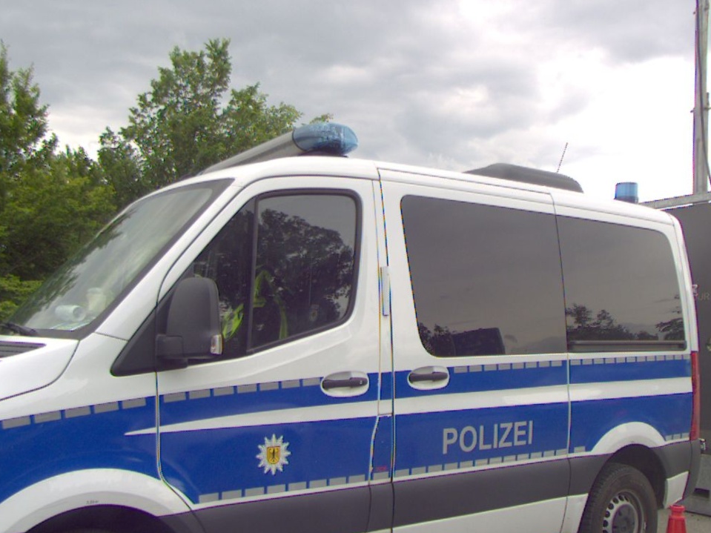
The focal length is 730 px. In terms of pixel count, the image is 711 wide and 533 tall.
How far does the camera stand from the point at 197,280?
15.8 ft

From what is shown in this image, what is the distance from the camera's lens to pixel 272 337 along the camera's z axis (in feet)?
14.2

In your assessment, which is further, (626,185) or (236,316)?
(626,185)

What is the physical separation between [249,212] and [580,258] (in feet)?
6.62

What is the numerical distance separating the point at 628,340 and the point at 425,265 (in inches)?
66.9

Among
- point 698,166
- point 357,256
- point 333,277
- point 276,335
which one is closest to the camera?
point 357,256

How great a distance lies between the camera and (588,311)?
399 centimetres

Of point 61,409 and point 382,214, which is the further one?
point 382,214

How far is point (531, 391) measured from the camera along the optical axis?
156 inches

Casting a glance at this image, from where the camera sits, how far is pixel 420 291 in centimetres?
353

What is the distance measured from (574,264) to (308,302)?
6.55 feet

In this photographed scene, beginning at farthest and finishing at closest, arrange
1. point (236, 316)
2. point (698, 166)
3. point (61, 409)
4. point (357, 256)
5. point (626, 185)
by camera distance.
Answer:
point (698, 166)
point (626, 185)
point (236, 316)
point (357, 256)
point (61, 409)

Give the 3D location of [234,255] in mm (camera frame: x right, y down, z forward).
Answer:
(-831, -74, 4979)

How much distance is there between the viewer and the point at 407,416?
3.45 m

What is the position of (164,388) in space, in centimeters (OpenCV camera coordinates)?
(-74, 45, 276)

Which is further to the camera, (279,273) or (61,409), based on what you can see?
(279,273)

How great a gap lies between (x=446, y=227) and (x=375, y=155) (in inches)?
19.1

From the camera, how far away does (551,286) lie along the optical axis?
4.01 metres

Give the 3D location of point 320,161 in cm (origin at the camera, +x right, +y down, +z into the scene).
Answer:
(-17, -46, 342)

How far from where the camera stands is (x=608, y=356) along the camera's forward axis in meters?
4.49

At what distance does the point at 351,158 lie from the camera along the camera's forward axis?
11.7ft

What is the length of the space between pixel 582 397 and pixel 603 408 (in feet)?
0.74

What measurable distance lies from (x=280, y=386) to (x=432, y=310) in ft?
2.79
